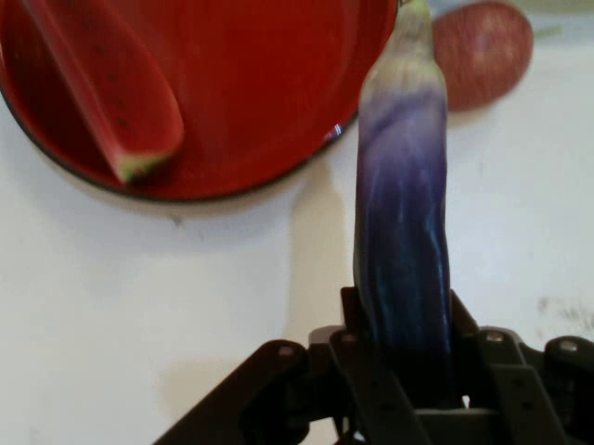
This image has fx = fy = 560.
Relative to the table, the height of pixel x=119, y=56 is 1.9 inches.
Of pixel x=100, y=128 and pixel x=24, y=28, pixel x=24, y=28 is lower.
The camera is 13.1 inches above the table.
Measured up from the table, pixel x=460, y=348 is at 7.1 inches.
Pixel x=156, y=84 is 1.3 inches above the table.
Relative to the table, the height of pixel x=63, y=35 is 3.0 inches.
